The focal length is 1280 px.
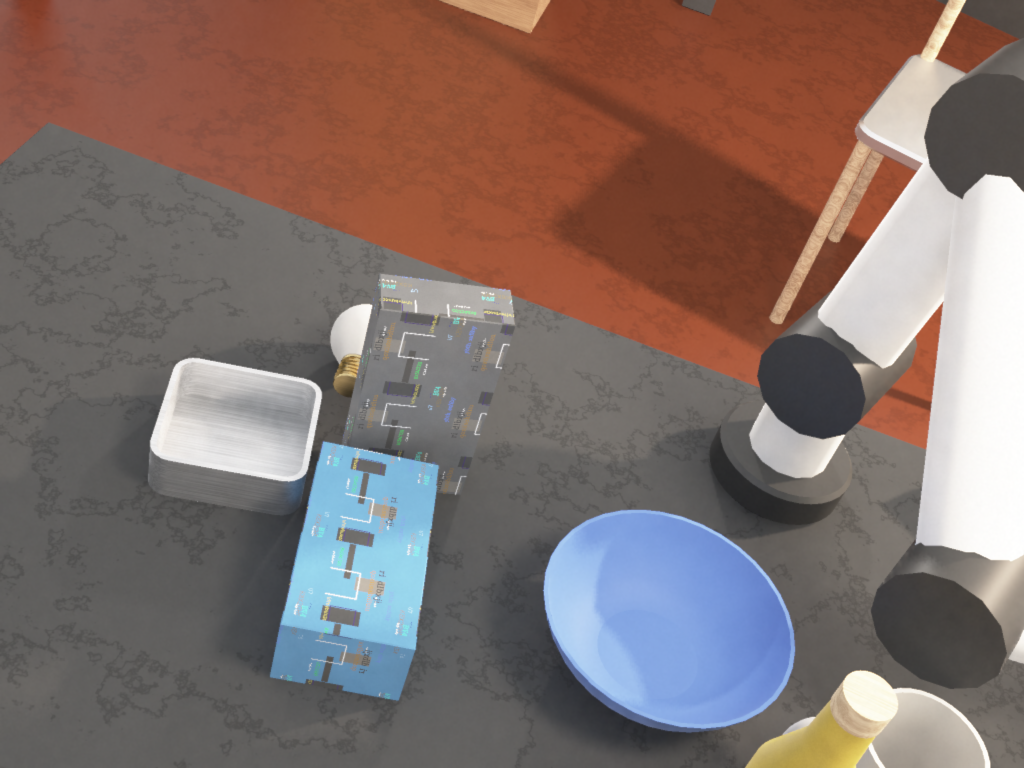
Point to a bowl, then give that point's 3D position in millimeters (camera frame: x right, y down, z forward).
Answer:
[668,621], at (118, 179, 965)

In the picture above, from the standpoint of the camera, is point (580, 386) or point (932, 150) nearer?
point (932, 150)

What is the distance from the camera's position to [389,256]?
3.944 feet

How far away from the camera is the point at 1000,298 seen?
2.711ft

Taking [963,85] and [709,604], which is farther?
[709,604]

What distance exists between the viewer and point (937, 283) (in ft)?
3.00

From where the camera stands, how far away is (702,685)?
0.93 meters

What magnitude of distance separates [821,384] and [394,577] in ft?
1.19

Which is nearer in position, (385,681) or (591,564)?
(385,681)

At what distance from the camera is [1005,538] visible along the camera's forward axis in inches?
32.94

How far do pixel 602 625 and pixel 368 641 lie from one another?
203 mm

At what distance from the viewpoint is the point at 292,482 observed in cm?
93.1

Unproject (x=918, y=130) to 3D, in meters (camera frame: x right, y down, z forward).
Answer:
(0.736, -0.459, 2.323)

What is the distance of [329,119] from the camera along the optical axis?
2720 millimetres

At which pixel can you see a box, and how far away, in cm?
[429, 372], 91.3 cm

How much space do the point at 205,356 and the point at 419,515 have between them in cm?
26.4

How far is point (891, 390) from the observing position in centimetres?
251.7

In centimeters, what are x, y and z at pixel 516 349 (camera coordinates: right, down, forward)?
(0.4, -3.1, 115.1)

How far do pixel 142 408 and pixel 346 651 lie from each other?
0.949 feet
